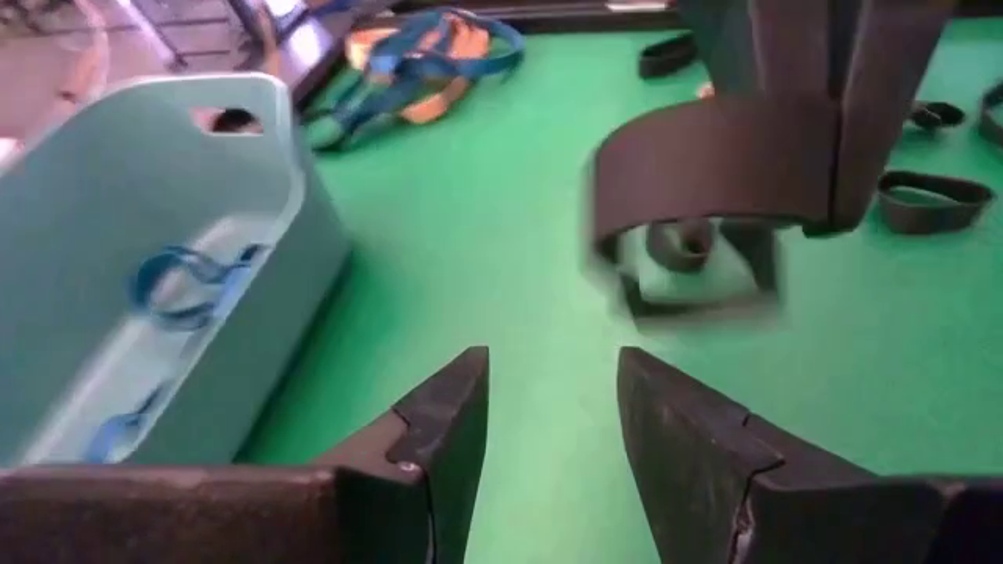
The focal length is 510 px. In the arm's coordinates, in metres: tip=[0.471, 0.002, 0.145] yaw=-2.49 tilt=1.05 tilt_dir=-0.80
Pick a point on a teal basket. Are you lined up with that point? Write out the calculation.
Teal basket: at (133, 182)
Where the gripper would land, going straight down: (602, 537)
Gap right in the image ≈ -0.304 m
Gap up in the image ≈ 0.237 m
Image right, in the arm's axes = (cos(yaw), sin(yaw)) = (cos(-2.49), sin(-2.49)) = (-0.795, -0.606)
Image up, in the arm's axes = (-sin(yaw), cos(yaw)) = (0.606, -0.795)
Move = gap right * image right + gap up * image up = -0.304 * (-0.795, -0.606) + 0.237 * (0.606, -0.795) = (0.385, -0.004) m
Goal = tip + move = (0.471, 0.002) + (0.385, -0.004) = (0.856, -0.002) m
Distance to move = sqrt(0.385^2 + (-0.004)^2) = 0.385 m
Lined up (within 0.02 m)? 0.385 >= 0.02, so no
